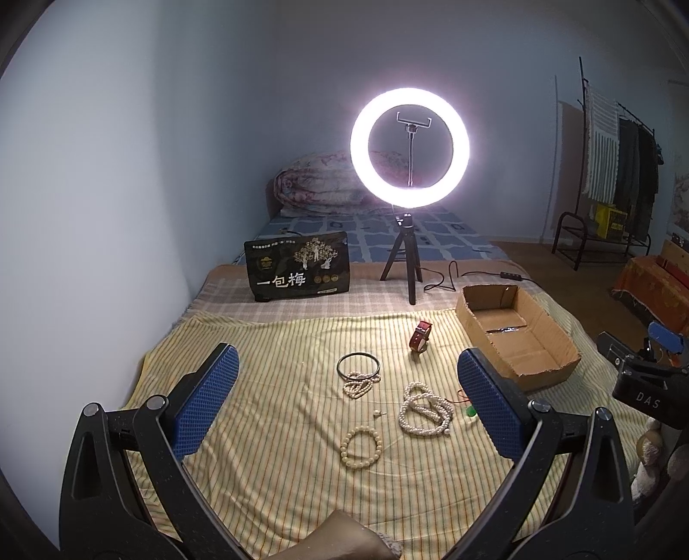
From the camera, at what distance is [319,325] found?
0.526 m

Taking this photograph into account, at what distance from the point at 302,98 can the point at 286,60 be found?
0.318 m

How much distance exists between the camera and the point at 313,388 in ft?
1.254

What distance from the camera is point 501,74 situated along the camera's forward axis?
4.273ft

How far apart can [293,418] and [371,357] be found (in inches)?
6.94

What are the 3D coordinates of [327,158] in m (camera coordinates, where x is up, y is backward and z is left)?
(0.568, -1.249, 0.091)

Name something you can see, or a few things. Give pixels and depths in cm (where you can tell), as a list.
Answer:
- bead bracelet (360, 446)
- long pearl necklace (424, 411)
- red-strap watch (421, 336): 42.9 cm
- yellow striped cloth (267, 430): 30.9 cm
- small stud (379, 413): 33.9 cm
- black printed bag (297, 271): 60.3 cm

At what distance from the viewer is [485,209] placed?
5.957 feet

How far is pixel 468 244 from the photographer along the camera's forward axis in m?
0.978

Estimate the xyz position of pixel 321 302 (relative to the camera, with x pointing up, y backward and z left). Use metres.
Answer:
(-0.070, -0.604, 0.056)

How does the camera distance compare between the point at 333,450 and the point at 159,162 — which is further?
the point at 159,162

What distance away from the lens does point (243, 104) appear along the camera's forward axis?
873 millimetres

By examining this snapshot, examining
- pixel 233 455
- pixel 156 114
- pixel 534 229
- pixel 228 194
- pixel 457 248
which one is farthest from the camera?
pixel 534 229

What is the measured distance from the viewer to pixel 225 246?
0.808 metres

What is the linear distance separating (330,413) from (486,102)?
2.069 meters

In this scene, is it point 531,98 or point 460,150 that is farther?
point 531,98

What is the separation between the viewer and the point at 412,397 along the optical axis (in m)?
0.358

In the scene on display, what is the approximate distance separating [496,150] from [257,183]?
1671 millimetres
